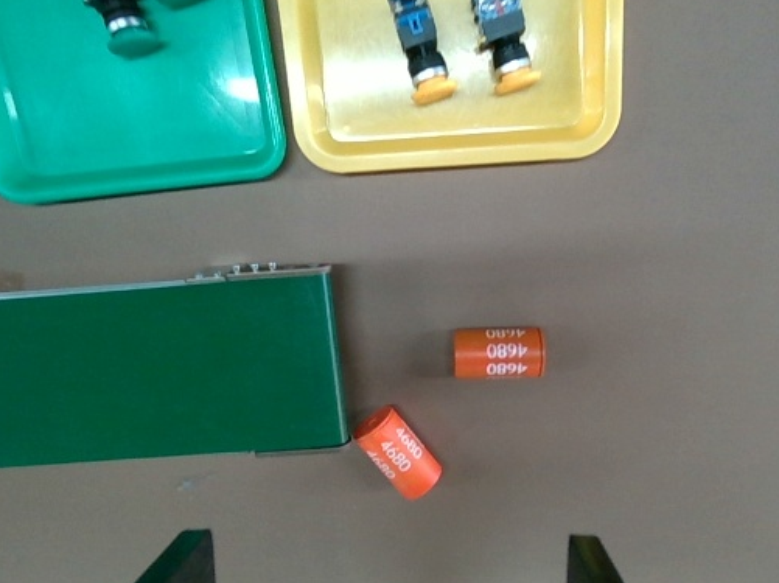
how wide would u say the orange cylinder at (386, 437) is
(A) 68 millimeters
(B) 44 millimeters
(B) 44 millimeters
Looking at this picture, how long is the orange cylinder at (386, 437)?
(A) 303 millimeters
(B) 164 millimeters
(C) 560 millimeters
(D) 89 millimeters
(D) 89 millimeters
What's the depth to the orange cylinder at (386, 437)?
(A) 549 millimeters
(B) 264 millimeters
(A) 549 millimeters
Along the viewing direction, how far away is the yellow tray at (358, 118)?
(A) 509 millimeters
(B) 253 millimeters
(A) 509 millimeters
